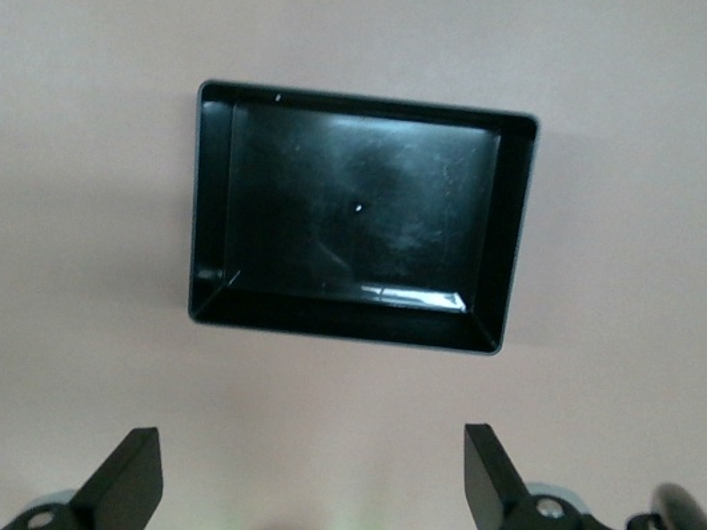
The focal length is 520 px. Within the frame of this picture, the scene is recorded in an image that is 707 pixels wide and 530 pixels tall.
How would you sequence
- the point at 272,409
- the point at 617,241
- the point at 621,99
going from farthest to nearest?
the point at 272,409
the point at 617,241
the point at 621,99

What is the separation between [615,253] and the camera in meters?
0.60

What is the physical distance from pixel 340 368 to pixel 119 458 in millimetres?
520

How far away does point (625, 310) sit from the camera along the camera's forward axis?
614mm

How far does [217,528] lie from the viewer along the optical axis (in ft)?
2.30

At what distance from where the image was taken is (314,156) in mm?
580

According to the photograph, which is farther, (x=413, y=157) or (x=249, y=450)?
(x=249, y=450)

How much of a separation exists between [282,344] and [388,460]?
204mm

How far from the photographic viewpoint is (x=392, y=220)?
59.6 cm

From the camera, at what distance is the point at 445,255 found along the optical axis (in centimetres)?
60.4

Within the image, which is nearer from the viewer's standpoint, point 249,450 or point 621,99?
point 621,99

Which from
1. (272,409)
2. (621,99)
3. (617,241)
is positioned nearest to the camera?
(621,99)

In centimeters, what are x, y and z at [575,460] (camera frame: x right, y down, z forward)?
(28.2, 24.7, 66.2)

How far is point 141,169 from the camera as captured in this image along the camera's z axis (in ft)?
1.93

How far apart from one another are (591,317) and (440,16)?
0.39 meters

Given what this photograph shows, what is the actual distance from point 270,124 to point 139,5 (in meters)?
0.19

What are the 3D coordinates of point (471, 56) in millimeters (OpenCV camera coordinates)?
(128, -226, 551)

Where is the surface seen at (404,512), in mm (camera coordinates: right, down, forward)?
(66, 324, 687)

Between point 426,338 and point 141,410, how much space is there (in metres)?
0.38

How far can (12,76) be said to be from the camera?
565mm

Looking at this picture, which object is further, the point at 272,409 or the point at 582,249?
the point at 272,409

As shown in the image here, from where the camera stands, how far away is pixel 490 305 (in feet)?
1.87

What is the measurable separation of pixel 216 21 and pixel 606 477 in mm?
725
